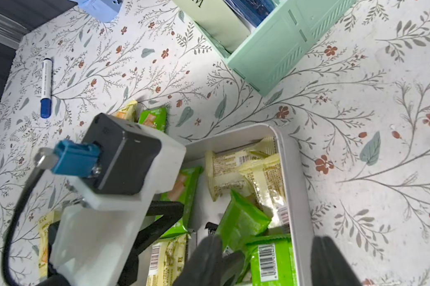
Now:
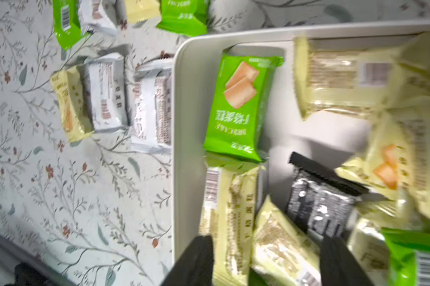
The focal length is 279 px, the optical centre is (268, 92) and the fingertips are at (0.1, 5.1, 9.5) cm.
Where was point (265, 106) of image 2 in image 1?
[193, 199]
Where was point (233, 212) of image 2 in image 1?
[167, 269]
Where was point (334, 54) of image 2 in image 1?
[224, 156]
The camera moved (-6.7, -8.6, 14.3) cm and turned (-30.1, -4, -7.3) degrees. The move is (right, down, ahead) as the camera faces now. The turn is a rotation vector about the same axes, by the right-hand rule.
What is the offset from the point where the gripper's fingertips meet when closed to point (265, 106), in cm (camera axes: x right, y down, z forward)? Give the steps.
Same point in image 1: (193, 199)
Lens distortion: small, but non-square pixels can throw off triangulation
Depth by eye ≈ 20.6 cm
Right of the camera = (x − centre x) × depth / focal length = (265 − 268) × 20.6 / 279 = -0.2 cm
Down from the camera = (y − centre y) × depth / focal length = (106 − 92) × 20.6 / 279 = 1.0 cm
From the fingertips = (right, down, depth) − fingertips = (-0.2, 1.0, 20.6) − (0.1, 5.1, 9.5) = (-0.3, -4.1, 11.1) cm
Is that point where the fingertips would close? no
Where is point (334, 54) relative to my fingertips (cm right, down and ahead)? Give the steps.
Same point in image 1: (224, 156)
Lens distortion: small
Corrected for the turn = (224, 156) rotated by (30.1, 4, 7.3) degrees = (245, 1)
Parallax in x = 245 − 334 = -89 px
Pixels from centre = 245 − 268 = -23 px
Depth = (focal length × move right − pixels from centre × move ahead) / parallax = (279 × (-6.7) − (-23) × 14.3) / (-89) = (-1869.3 − (-328.9)) / (-89) = -1540.4 / (-89) = 17.3 cm
Right of the camera ≈ 4.1 cm
Down from the camera ≈ -2.2 cm
From the fingertips = (right, down, depth) − fingertips = (4.1, -2.2, 17.3) − (0.1, 5.1, 9.5) = (4.0, -7.3, 7.8) cm
Is that point where the fingertips would close? no
